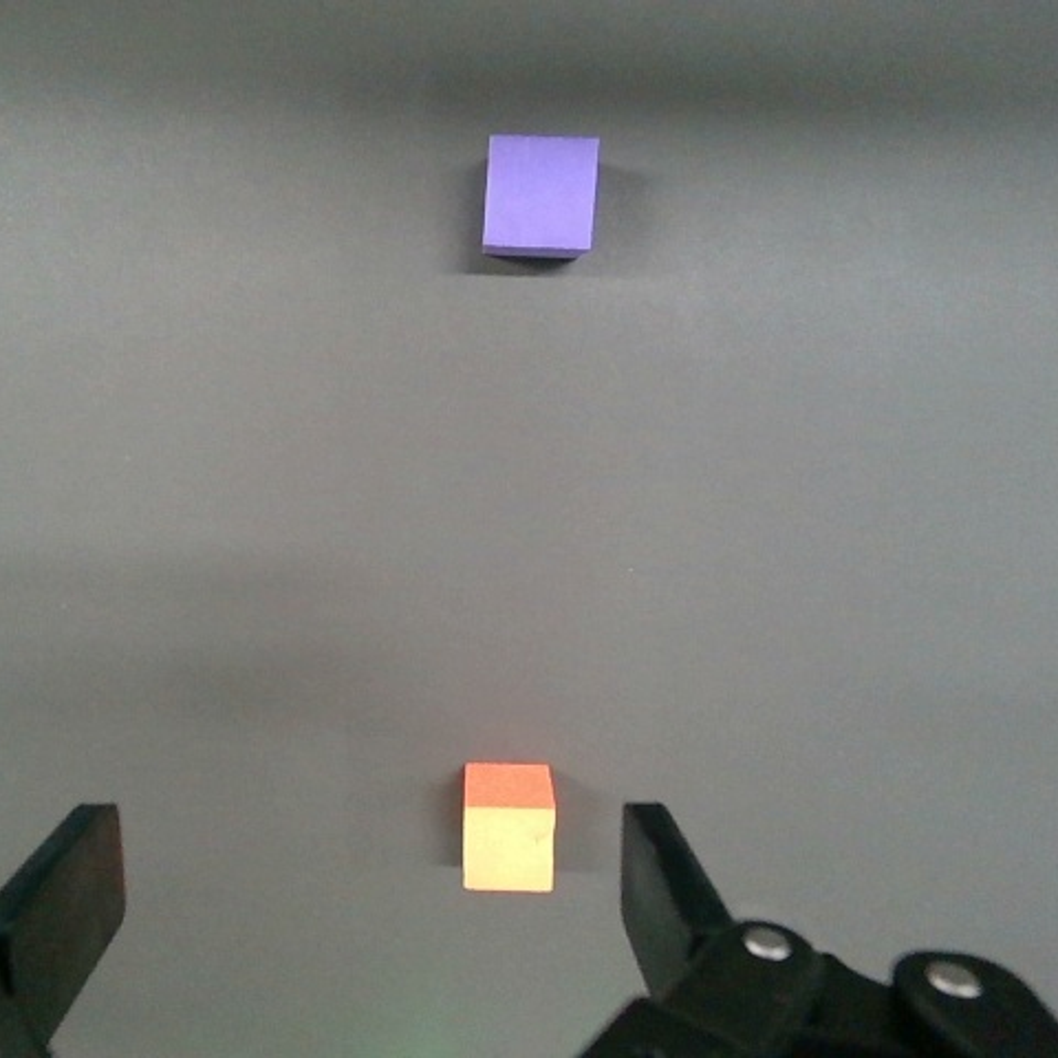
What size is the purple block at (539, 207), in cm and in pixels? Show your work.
True size ~ 6.4 cm
Edge pixels: (537, 257), (544, 138)
Size in the image = sqrt((544 - 537)**2 + (257 - 138)**2) = 119 px
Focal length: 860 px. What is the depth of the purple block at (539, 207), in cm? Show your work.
Distance = focal length * true size / size in the image = 860 * 6.4 / 119 = 46.3 cm
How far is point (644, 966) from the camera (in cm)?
13.6
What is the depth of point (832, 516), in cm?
56.5
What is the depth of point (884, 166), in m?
0.517
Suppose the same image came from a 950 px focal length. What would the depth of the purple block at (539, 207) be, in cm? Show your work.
Distance = focal length * true size / size in the image = 950 * 6.4 / 119 = 51.1 cm
